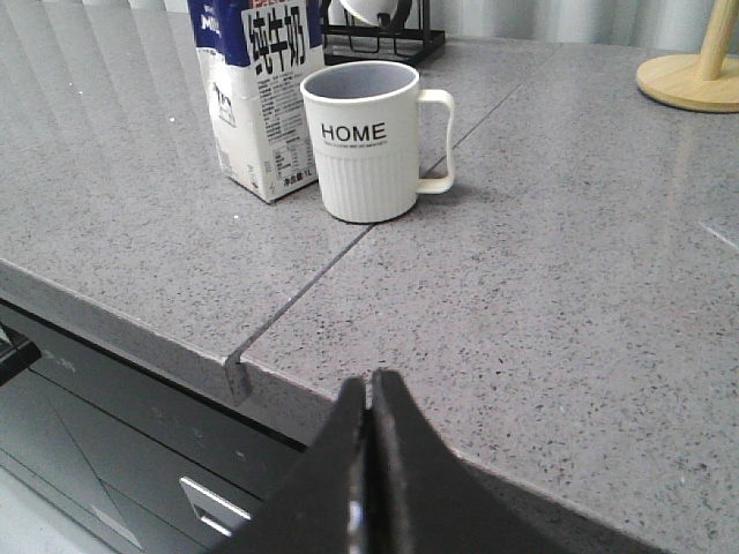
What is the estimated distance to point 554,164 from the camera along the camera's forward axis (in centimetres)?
45.3

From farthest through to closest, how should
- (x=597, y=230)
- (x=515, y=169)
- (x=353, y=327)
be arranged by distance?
(x=515, y=169) > (x=597, y=230) > (x=353, y=327)

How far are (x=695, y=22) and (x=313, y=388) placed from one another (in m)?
0.65

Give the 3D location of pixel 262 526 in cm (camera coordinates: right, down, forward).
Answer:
(-1.3, 3.1, 6.7)

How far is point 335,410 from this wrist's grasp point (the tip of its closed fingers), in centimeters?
2.2

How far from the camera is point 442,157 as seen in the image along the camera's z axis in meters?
0.47

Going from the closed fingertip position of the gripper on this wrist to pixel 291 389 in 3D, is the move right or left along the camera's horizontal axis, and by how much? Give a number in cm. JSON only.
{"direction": "left", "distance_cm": 4.3}

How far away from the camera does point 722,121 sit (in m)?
0.48

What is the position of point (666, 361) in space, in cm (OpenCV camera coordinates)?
(14.1, 4.6, 27.4)

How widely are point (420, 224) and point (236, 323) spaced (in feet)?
0.49

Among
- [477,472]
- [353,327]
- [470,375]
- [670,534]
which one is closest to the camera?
[670,534]

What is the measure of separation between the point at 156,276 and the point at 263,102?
0.14 meters

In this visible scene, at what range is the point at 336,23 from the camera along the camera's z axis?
2.727ft

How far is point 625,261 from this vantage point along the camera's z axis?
341 millimetres

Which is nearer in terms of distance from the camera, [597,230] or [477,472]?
[477,472]

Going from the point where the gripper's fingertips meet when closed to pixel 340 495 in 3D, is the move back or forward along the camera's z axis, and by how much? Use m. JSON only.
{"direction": "back", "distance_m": 0.044}

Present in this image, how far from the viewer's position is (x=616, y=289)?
0.32m

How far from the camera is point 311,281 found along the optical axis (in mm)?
355

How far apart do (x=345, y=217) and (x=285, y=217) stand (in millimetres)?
51

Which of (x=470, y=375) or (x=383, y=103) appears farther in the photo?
(x=383, y=103)

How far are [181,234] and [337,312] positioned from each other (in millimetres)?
160

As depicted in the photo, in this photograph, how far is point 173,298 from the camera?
0.36 meters

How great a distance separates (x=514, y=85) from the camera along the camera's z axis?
2.004 feet

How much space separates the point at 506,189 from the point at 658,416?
8.62 inches

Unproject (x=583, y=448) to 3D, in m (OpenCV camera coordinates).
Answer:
(0.088, 0.077, 0.239)

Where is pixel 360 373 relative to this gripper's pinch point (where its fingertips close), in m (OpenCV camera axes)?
(-0.007, 0.023, 0.169)
